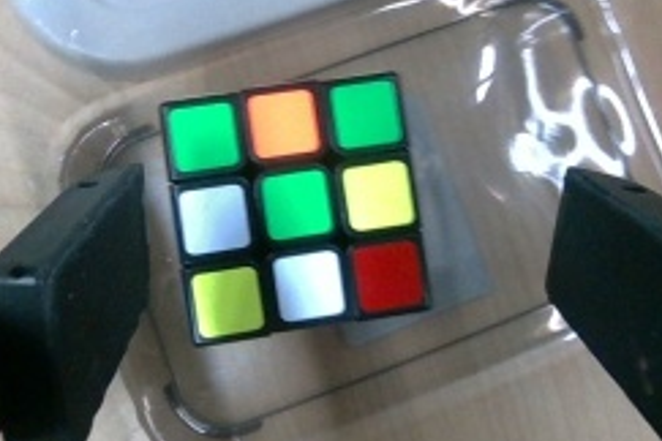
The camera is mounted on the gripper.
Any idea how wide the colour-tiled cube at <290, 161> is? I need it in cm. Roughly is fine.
5
